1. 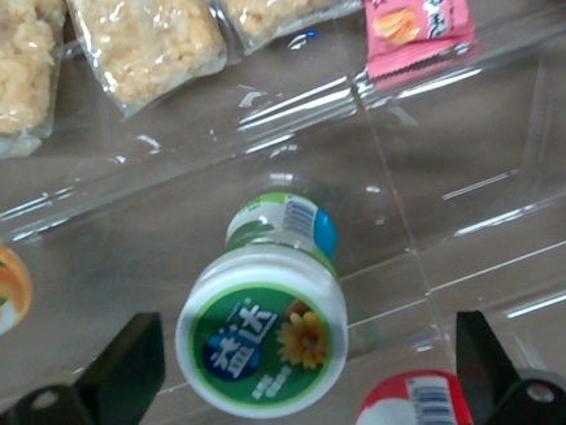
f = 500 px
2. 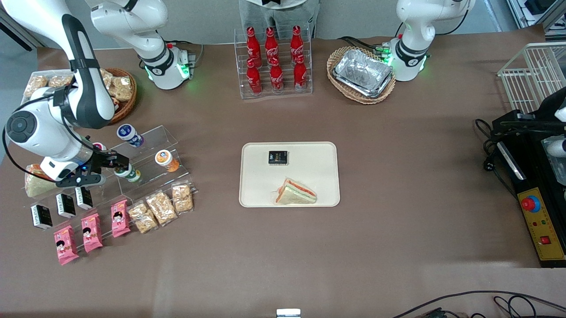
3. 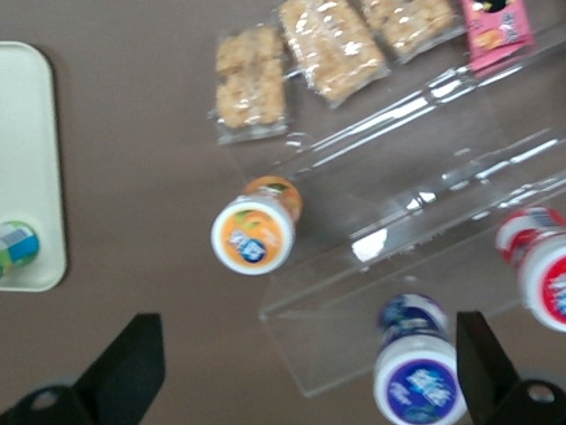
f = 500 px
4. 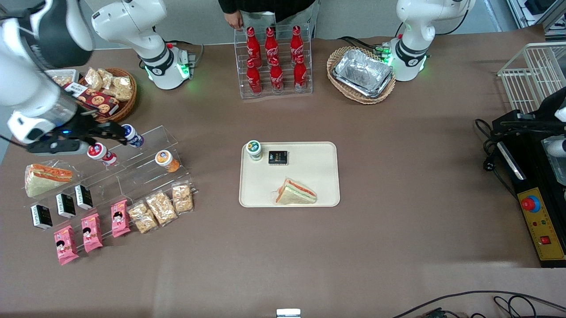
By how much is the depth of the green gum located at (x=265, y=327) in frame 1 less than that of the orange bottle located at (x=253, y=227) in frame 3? 7.7 inches.
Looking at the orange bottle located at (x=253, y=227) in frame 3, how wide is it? 2.1 inches.
